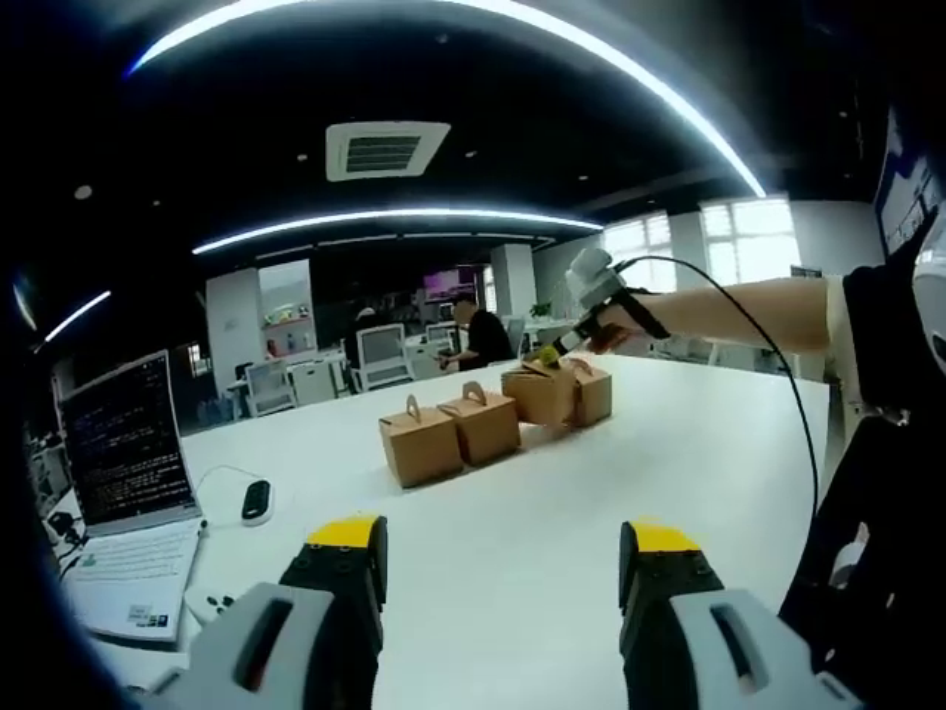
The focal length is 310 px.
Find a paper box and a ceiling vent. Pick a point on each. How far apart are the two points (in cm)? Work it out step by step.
Paper box: at (543, 391), depth: about 49.1 cm
Ceiling vent: at (379, 148), depth: about 181.4 cm
Offset in the image plane: about 208.9 cm
Depth offset = 181.4 - 49.1 = 132.3 cm
Distance = sqrt(offset in the image plane^2 + depth offset^2) = sqrt(208.9^2 + 132.3^2) = 247.3 cm
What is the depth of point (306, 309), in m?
3.332
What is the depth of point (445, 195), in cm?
329.5
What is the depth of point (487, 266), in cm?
613.9
